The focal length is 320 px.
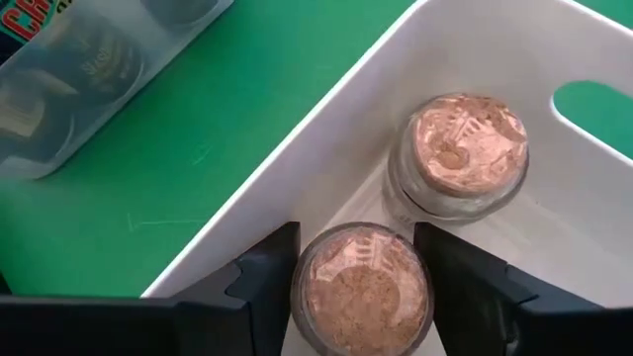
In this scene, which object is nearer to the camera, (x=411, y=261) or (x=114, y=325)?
(x=114, y=325)

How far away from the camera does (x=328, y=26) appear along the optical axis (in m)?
0.175

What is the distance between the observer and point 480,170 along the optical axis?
0.087 metres

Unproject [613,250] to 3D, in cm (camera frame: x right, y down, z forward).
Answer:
(12.2, 2.9, 13.2)

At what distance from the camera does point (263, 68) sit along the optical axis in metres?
0.175

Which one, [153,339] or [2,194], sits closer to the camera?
[153,339]

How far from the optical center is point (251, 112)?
0.170 m

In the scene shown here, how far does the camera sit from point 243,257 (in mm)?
76

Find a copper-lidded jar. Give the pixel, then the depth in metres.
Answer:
(363, 288), 0.077 metres

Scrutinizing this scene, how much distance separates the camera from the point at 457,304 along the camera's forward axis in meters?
0.069

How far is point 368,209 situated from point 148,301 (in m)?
0.119

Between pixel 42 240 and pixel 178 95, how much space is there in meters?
0.107

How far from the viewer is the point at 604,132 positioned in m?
0.144

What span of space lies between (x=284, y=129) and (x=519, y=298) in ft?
0.424

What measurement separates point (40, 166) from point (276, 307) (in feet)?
0.563

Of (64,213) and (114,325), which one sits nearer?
(114,325)

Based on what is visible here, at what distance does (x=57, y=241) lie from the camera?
170 mm

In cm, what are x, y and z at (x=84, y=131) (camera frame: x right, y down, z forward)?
(-12.8, -2.7, 17.3)
